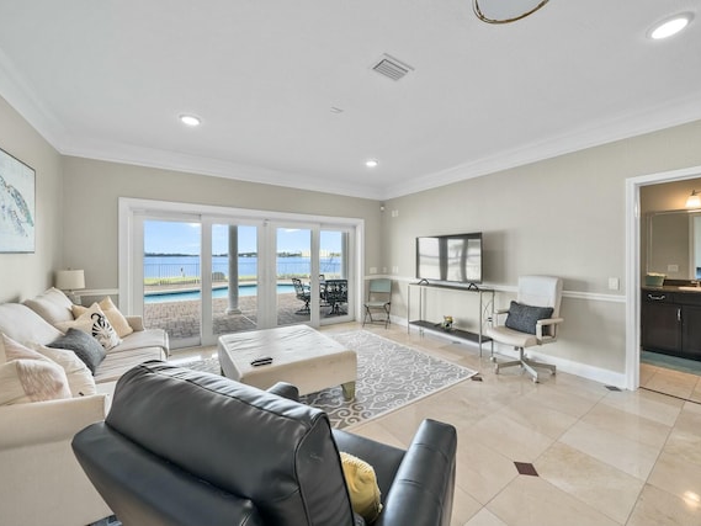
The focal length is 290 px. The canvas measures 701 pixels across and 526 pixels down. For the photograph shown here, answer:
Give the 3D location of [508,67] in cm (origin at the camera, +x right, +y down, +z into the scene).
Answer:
(119, -148, 219)

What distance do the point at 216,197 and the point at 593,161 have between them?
4871mm

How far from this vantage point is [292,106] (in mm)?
2826

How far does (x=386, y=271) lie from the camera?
20.6ft

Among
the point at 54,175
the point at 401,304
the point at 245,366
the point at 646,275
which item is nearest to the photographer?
the point at 245,366

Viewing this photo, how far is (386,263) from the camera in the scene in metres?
6.28

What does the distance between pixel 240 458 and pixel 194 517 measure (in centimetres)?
11

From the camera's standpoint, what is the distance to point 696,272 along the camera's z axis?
12.4ft

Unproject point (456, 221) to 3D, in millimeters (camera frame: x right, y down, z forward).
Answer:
(1726, -681, 4723)

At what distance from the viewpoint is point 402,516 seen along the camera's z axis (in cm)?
84

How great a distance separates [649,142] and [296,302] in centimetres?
522

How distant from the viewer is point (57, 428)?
1403 millimetres

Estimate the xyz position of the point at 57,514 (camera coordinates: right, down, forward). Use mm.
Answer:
(-1374, 1180, 1429)

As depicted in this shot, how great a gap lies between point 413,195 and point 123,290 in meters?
4.73

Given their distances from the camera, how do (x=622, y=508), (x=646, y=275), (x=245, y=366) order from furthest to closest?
(x=646, y=275) → (x=245, y=366) → (x=622, y=508)

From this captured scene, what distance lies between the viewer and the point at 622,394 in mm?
2814

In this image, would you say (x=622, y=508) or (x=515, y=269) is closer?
(x=622, y=508)

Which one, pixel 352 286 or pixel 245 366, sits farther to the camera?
pixel 352 286

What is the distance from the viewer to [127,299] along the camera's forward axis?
396cm

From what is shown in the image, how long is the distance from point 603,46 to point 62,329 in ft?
15.1

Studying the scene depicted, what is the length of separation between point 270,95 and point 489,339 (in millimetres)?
3869

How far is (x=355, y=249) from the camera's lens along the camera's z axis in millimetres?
6097
